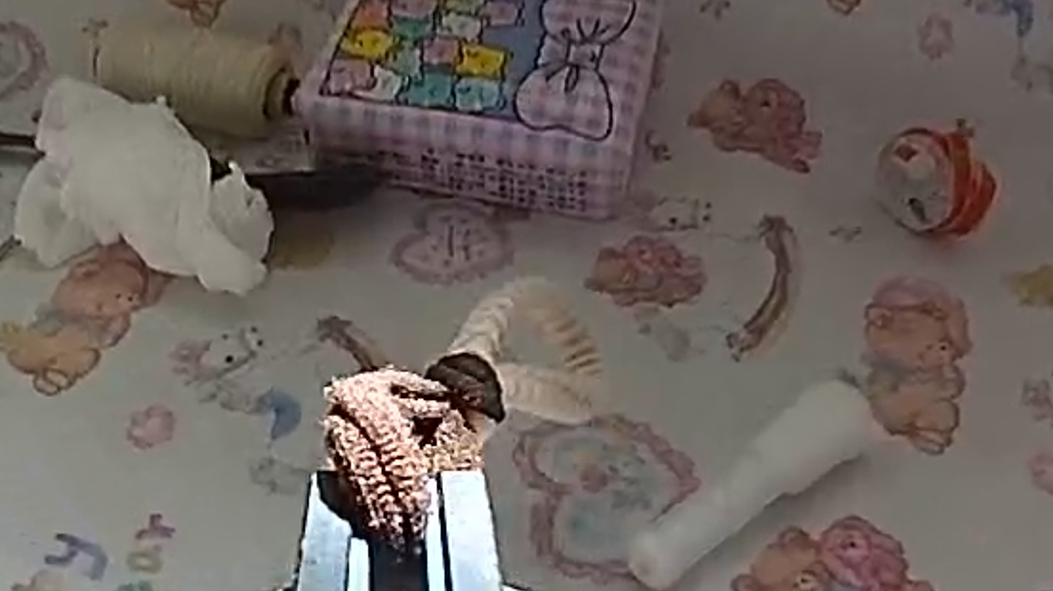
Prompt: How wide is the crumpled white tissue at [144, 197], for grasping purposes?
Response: Roughly 3.2 centimetres.

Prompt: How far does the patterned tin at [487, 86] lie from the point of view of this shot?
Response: Roughly 25.0 centimetres.

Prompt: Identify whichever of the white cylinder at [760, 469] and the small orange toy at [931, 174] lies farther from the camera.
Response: The small orange toy.

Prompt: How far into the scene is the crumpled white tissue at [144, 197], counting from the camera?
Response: Roughly 24.2 centimetres.

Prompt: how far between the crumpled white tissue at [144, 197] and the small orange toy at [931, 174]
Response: Roughly 16.9 centimetres.

